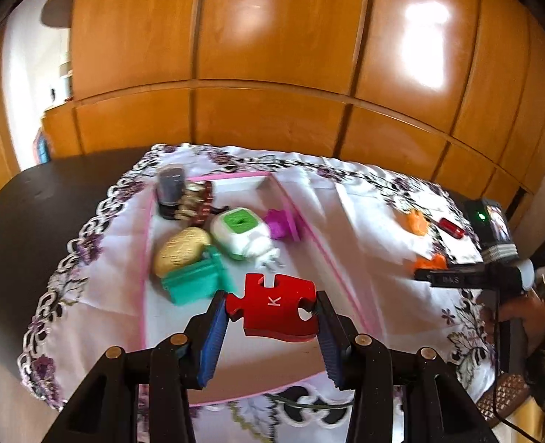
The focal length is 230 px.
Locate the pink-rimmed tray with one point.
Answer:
[339,273]

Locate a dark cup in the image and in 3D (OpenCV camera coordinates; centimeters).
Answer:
[170,191], at (-13.4, -4.1, 27.5)

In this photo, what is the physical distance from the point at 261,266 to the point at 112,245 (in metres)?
0.20

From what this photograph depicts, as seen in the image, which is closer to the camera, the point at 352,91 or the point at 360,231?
the point at 360,231

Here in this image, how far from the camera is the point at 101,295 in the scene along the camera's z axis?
191mm

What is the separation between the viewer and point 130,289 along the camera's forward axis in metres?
0.20

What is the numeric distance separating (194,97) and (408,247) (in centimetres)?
55.6

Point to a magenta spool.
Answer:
(280, 224)

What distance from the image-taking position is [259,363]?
0.17 meters

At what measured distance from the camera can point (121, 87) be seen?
1.342 ft

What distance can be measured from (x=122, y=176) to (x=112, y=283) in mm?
262

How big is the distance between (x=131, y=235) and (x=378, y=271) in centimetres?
33.9

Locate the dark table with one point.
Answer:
(31, 215)

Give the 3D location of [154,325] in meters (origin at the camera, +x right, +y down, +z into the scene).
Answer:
(-0.113, 0.097, 0.178)

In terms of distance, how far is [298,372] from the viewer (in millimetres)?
164

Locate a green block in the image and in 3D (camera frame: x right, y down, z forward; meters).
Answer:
(194, 282), at (-0.070, 0.054, 0.188)

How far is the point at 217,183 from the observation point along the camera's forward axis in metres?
0.35

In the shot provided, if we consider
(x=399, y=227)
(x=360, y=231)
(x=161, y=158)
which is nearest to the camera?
(x=360, y=231)

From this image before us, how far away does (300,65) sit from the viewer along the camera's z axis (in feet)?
1.43

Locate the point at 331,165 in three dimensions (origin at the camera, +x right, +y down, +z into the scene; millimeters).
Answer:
(138, -132, 505)

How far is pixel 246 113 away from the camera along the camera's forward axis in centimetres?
51.0

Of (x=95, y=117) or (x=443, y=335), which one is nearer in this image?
(x=443, y=335)
